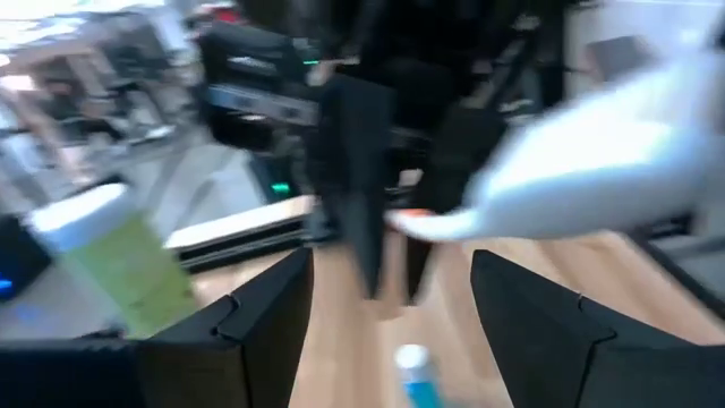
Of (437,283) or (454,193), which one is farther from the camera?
(437,283)

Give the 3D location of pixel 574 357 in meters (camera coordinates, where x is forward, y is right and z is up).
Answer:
(0.062, 0.036, -0.026)

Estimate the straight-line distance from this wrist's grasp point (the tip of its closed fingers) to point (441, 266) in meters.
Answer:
0.478

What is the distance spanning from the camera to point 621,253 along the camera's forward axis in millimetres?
476

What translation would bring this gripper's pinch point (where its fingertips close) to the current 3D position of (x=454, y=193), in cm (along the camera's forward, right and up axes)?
(6.3, 3.2, 2.6)

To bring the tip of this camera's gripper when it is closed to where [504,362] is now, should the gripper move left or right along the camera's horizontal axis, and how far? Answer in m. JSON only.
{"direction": "right", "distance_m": 0.023}

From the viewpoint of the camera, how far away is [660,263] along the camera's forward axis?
0.445m

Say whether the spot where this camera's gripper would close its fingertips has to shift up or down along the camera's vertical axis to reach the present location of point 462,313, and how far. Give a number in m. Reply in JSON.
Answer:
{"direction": "down", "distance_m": 0.119}

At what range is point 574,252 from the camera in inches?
19.76

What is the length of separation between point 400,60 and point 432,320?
37.9 centimetres

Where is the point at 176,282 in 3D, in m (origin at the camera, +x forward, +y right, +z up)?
(0.558, -0.288, -0.115)

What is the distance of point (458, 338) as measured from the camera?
0.445 meters

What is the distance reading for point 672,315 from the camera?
15.18 inches

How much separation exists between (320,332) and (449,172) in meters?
0.415

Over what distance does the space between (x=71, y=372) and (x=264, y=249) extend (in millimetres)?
719

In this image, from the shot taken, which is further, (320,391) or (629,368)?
(320,391)

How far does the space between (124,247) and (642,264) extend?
2.190 ft

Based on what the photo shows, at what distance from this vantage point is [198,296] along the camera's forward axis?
67.1cm

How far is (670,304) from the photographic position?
1.304ft

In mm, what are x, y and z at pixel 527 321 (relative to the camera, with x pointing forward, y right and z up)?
(76, 34, -24)

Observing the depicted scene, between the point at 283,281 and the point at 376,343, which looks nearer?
the point at 283,281

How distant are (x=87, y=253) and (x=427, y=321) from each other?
44.6 centimetres

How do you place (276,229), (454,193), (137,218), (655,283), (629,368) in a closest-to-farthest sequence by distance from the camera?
(629,368), (454,193), (655,283), (137,218), (276,229)

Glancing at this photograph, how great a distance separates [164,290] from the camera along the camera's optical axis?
0.540 meters

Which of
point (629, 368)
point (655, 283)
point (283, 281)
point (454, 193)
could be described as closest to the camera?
point (629, 368)

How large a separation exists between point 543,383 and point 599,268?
0.476 m

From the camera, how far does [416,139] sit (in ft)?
0.648
